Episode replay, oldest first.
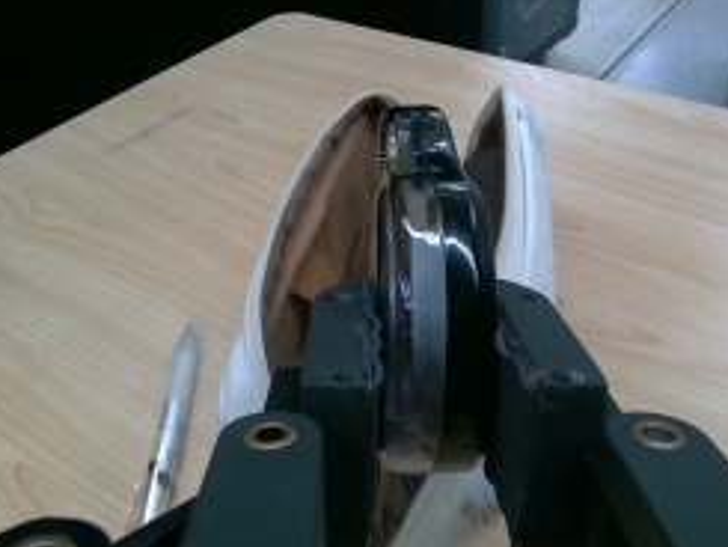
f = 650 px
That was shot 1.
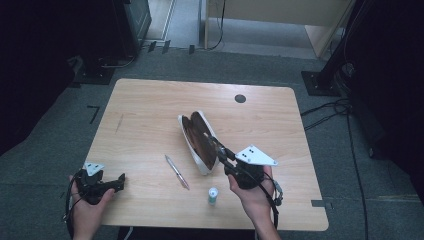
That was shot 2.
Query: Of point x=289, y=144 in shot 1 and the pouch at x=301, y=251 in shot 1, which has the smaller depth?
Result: the pouch at x=301, y=251 in shot 1
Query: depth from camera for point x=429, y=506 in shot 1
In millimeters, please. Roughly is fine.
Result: 177 mm
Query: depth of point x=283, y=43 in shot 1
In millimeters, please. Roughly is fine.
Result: 614 mm
